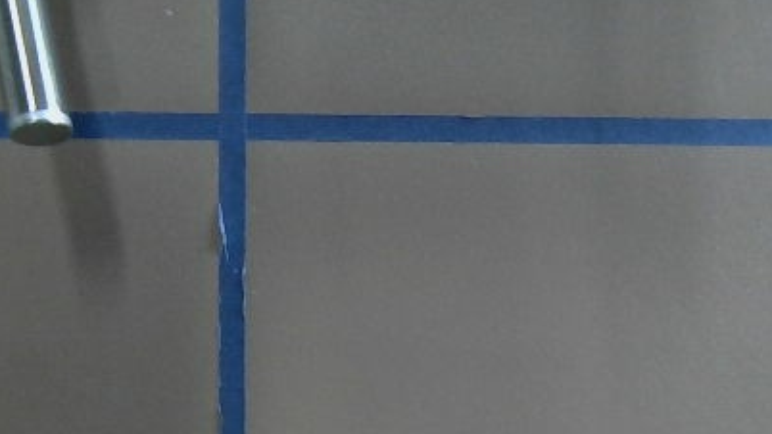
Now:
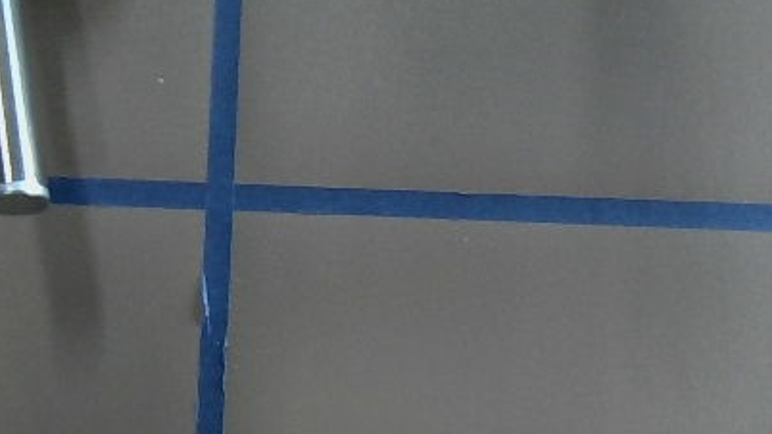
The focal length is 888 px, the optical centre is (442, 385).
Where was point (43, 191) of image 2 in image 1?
[65, 119]
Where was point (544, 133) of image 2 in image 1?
[546, 55]
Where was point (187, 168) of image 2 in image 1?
[198, 99]
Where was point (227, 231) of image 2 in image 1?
[241, 160]
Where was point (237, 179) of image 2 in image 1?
[248, 109]
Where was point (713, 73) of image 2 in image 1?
out of view
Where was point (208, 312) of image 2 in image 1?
[225, 240]
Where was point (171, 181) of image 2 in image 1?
[184, 112]
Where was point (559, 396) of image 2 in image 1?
[568, 312]
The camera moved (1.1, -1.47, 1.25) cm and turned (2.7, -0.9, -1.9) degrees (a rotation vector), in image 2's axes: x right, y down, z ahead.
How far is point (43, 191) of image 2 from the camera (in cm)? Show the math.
In image 1: (65, 119)
Lens distortion: small
With the camera's turn undone = (65, 119) rotated by (-2.7, 0.9, 1.9) degrees = (94, 154)
Parallax in x = 94 - 43 = 51 px
Pixels from centre = 94 - 442 = -348 px
Depth = (focal length × move right - pixels from centre × move ahead) / parallax = (888 × 1.1 - (-348) × 1.25) / 51 = (976.8 - (-435)) / 51 = 1411.8 / 51 = 27.7 cm
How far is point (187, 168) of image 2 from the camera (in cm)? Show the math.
In image 1: (198, 99)
Lens distortion: small
With the camera's turn undone = (198, 99) rotated by (-2.7, 0.9, 1.9) degrees = (225, 138)
Parallax in x = 225 - 187 = 38 px
Pixels from centre = 225 - 442 = -217 px
Depth = (focal length × move right - pixels from centre × move ahead) / parallax = (888 × 1.1 - (-217) × 1.25) / 38 = (976.8 - (-271.25)) / 38 = 1248.05 / 38 = 32.8 cm
